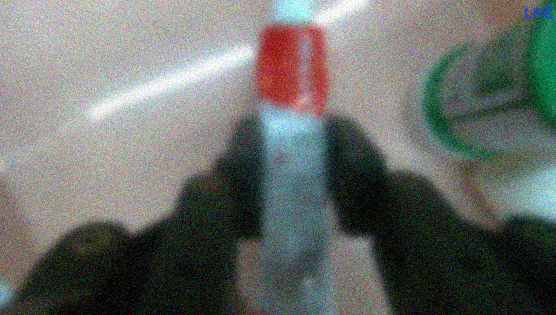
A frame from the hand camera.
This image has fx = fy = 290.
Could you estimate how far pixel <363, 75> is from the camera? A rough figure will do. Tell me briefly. It's roughly 0.11 m from the lens.
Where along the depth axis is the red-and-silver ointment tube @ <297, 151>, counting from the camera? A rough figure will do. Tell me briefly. Looks like 0.09 m.
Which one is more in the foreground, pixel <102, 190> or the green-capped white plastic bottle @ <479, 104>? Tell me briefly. I'd say the green-capped white plastic bottle @ <479, 104>.
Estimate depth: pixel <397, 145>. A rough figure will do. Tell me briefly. 0.11 m from the camera.
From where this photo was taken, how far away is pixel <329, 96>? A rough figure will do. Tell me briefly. Pixel <329, 96> sits about 0.11 m away.
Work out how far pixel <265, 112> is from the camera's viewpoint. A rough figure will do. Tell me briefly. The depth is 0.09 m.
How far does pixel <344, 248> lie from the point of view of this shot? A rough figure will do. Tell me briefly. Depth: 0.11 m.
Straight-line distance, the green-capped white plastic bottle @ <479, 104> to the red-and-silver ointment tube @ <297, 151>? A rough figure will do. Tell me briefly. The distance is about 0.05 m.
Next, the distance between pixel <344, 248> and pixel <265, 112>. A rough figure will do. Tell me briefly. My estimate is 0.06 m.
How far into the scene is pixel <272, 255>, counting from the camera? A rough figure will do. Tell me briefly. About 0.09 m.
